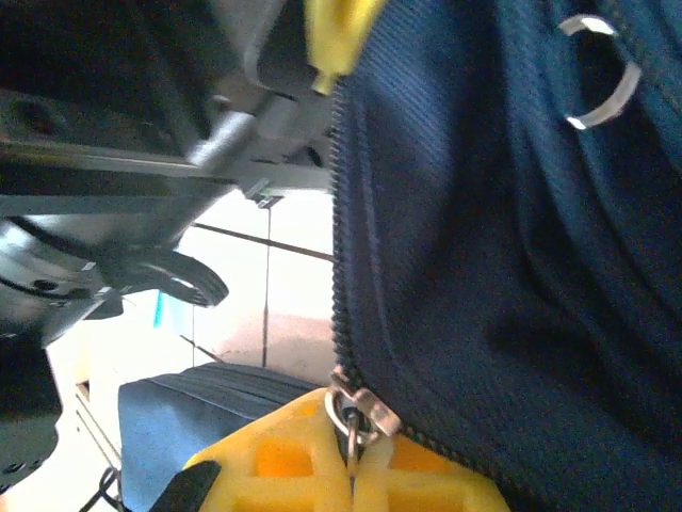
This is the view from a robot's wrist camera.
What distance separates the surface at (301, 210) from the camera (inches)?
9.5 inches.
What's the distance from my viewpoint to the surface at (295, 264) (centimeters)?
24.8 centimeters.
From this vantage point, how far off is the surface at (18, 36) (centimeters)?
6.2 centimeters.
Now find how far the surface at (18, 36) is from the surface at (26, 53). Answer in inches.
0.1 inches.
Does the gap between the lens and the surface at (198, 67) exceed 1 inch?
Yes.
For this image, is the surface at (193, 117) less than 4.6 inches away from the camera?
Yes.
